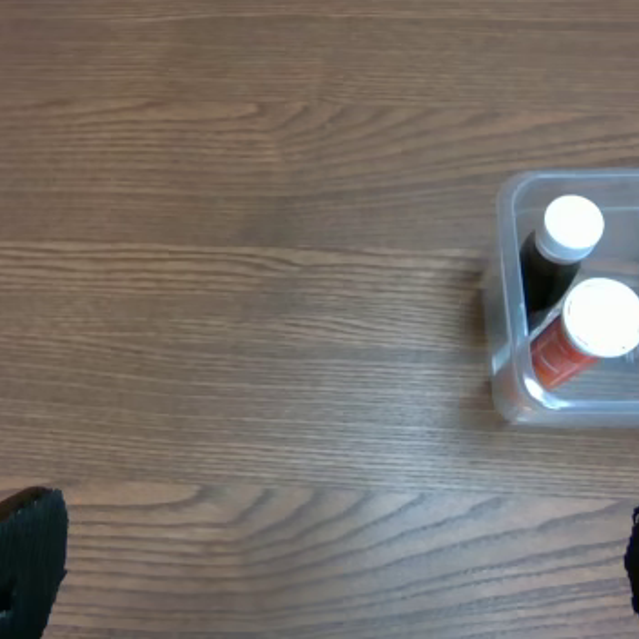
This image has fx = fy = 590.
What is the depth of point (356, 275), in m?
0.405
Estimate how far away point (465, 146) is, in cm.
44.0
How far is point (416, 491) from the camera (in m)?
0.358
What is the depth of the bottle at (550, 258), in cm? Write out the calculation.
Actual size ≈ 3.1 cm
Endpoints: (523, 241), (574, 273)
Apparent size = √((574 - 523)² + (273 - 241)²) = 60 px
Depth = focal length · actual size / apparent size = 590 · 3.1 / 60 = 30.5 cm
